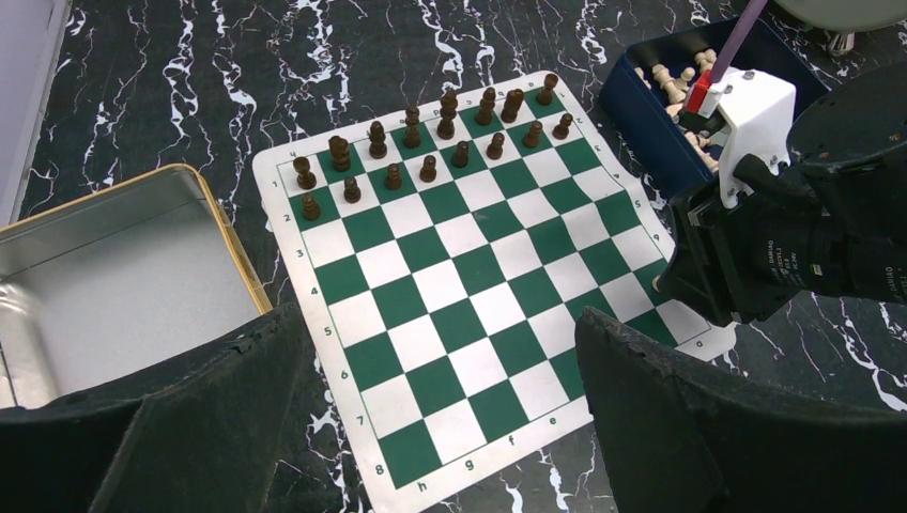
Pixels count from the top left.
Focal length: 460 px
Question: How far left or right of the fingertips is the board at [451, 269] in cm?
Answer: 0.8 right

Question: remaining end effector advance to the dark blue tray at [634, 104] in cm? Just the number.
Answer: 32.3

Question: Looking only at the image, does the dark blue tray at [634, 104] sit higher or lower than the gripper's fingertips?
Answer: Higher.

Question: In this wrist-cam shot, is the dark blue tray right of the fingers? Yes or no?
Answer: Yes.

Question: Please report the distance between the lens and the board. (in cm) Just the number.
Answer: 39.9

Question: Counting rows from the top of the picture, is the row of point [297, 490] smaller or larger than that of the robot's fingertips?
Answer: Larger.

